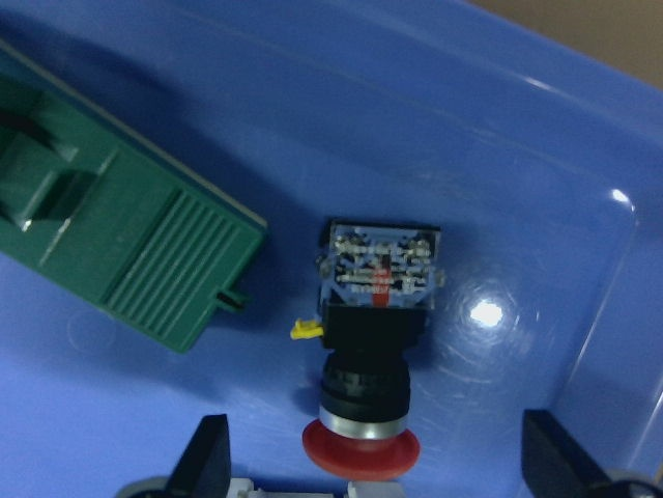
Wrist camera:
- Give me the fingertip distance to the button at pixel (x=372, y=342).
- Approximately 3.3 cm.
